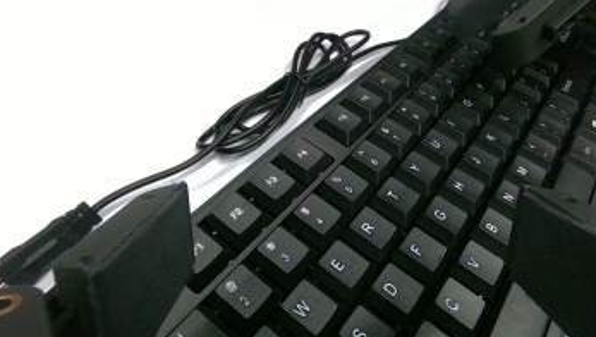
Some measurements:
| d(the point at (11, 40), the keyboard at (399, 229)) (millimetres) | 246 |
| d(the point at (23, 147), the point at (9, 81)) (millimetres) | 52 |
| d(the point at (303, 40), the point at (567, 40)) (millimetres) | 177 |
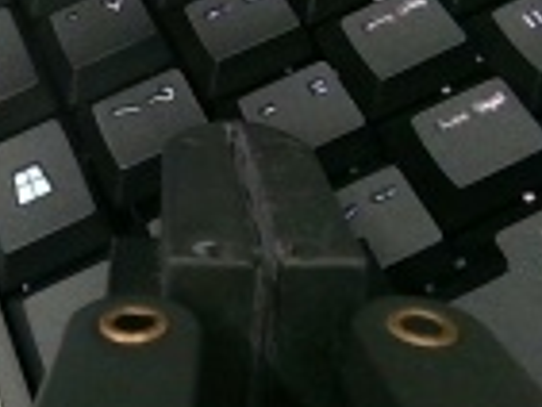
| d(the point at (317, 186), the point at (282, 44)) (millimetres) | 48 |
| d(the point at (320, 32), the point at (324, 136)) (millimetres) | 20 |
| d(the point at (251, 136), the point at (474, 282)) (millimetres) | 37 |
